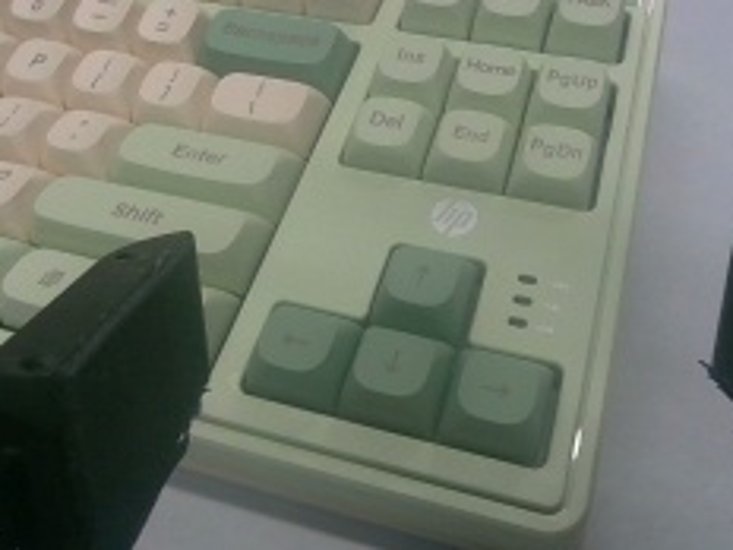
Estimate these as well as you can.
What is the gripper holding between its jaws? Nothing; its jaws are open.
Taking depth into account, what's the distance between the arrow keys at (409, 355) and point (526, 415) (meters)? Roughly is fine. 0.02 m
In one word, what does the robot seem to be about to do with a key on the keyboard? Press
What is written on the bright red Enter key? The Enter key is green, not red.
